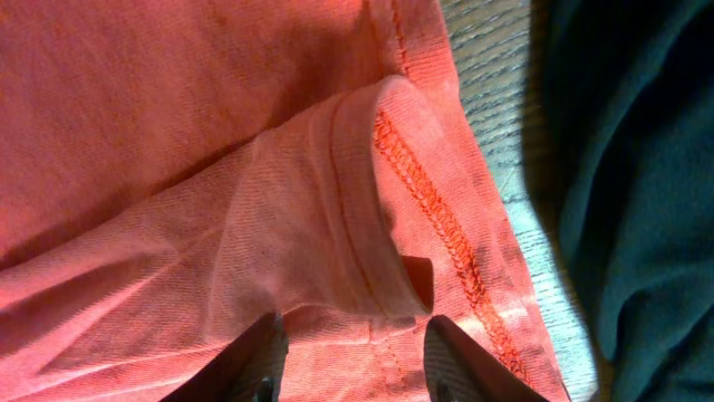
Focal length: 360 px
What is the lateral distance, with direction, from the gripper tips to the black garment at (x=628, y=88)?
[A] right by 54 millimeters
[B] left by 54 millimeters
A
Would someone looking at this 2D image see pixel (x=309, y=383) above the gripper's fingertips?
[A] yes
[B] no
B
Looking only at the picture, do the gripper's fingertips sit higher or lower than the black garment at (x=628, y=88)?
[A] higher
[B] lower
B
